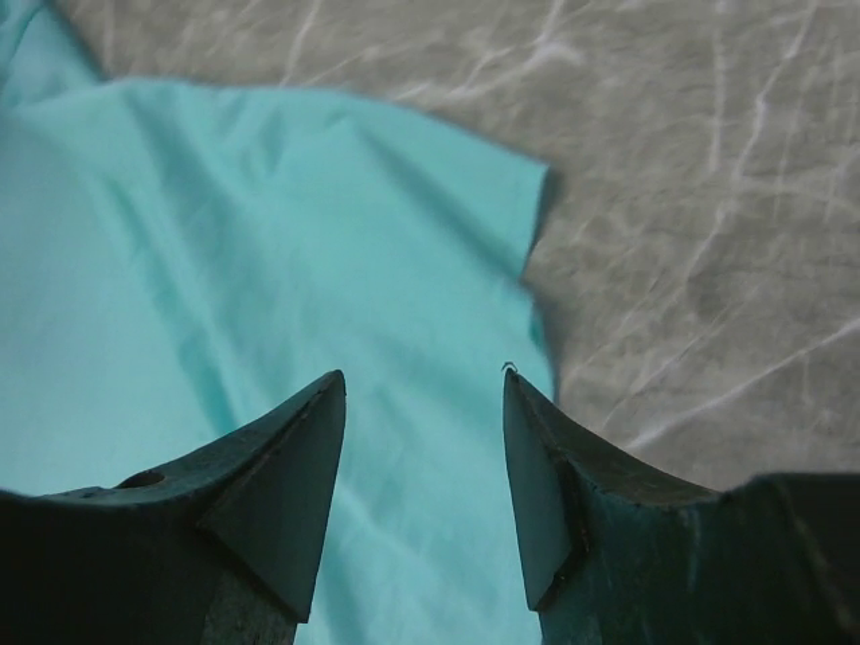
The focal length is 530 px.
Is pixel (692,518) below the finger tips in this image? yes
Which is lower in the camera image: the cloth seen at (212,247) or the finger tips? the finger tips
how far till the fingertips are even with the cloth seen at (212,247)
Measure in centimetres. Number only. 14.6
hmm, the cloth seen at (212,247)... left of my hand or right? left
